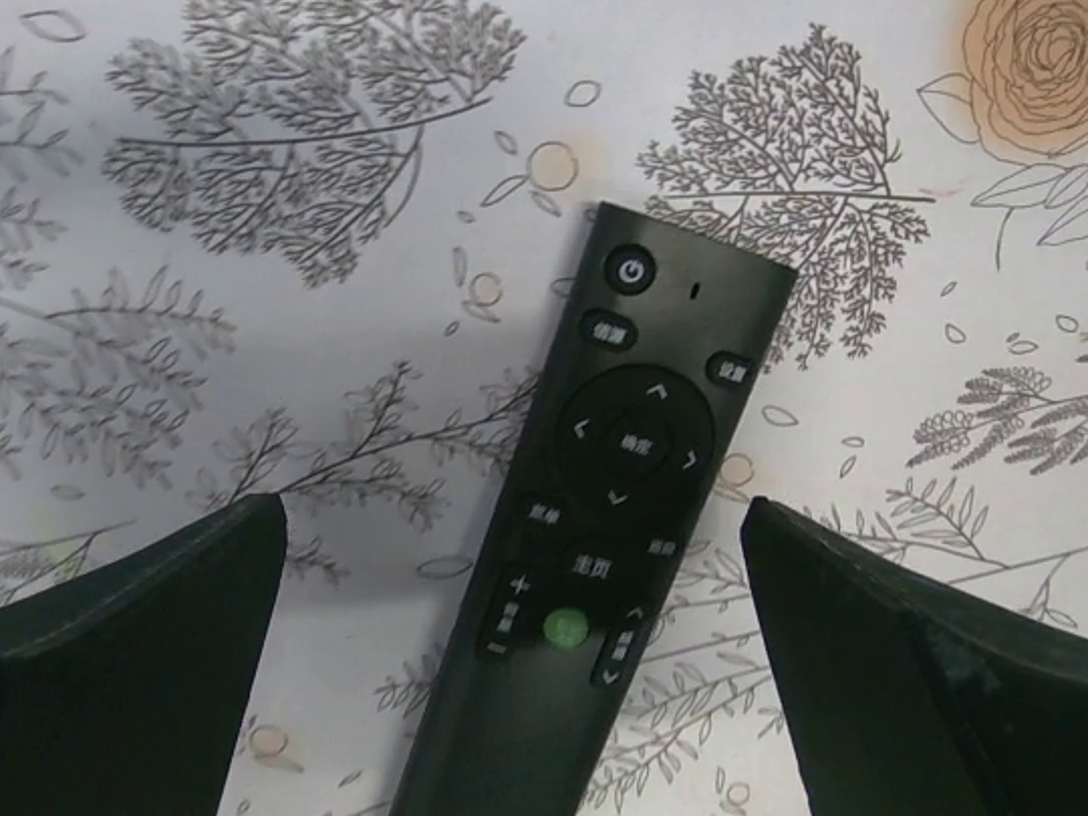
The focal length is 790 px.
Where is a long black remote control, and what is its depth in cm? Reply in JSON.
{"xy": [669, 321], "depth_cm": 14.1}
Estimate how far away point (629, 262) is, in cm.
13.9
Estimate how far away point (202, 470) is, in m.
0.155
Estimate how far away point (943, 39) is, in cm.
14.5
